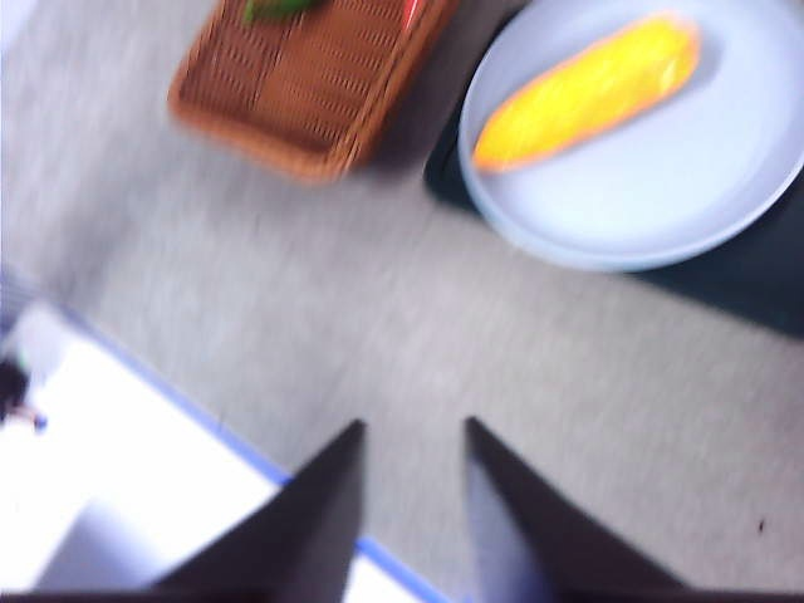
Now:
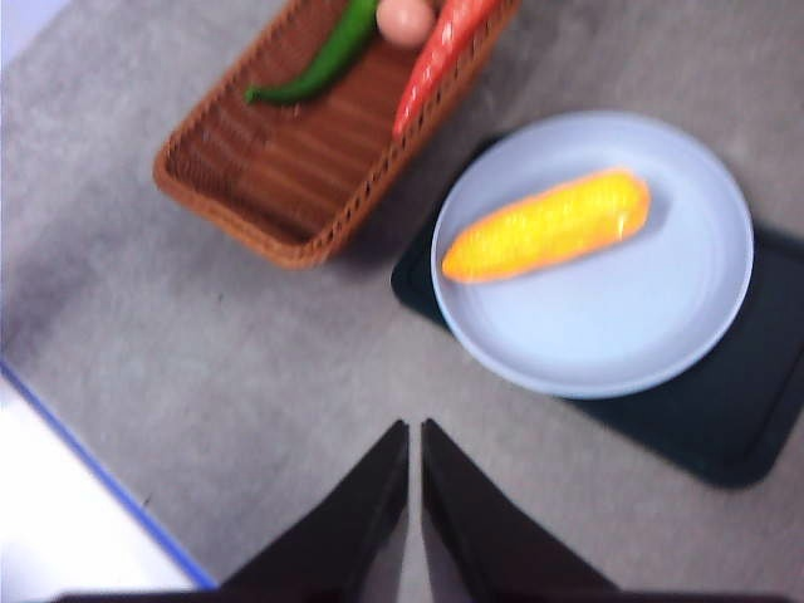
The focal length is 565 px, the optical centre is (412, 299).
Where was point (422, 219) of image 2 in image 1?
[449, 109]
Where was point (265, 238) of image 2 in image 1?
[289, 150]
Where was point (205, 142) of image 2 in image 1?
[215, 68]
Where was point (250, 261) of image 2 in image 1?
[280, 183]
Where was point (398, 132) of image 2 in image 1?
[409, 20]
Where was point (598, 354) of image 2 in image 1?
[655, 220]
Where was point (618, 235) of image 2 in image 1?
[665, 89]
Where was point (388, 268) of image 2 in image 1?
[420, 167]
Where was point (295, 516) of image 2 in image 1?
[361, 422]
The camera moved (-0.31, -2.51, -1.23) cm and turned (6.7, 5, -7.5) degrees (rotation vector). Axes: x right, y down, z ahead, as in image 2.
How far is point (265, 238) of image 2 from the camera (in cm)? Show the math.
Match in image 1: (289, 150)
Lens distortion: small
Corrected for the turn = (289, 150) rotated by (-6.7, -5, 7.5) degrees = (257, 199)
Parallax in y = 199 − 238 = -39 px
Pixels from centre = 199 − 299 = -100 px
Depth = (focal length × move down − pixels from centre × move ahead) / parallax = (565 × (-2.51) − (-100) × (-1.23)) / (-39) = (-1418.15 − 123) / (-39) = -1541.15 / (-39) = 39.5 cm
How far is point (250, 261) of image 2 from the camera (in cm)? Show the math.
Match in image 1: (280, 183)
Lens distortion: small
Corrected for the turn = (280, 183) rotated by (-6.7, -5, 7.5) degrees = (242, 229)
Parallax in y = 229 − 261 = -32 px
Pixels from centre = 229 − 299 = -70 px
Depth = (focal length × move down − pixels from centre × move ahead) / parallax = (565 × (-2.51) − (-70) × (-1.23)) / (-32) = (-1418.15 − 86.1) / (-32) = -1504.25 / (-32) = 47.0 cm
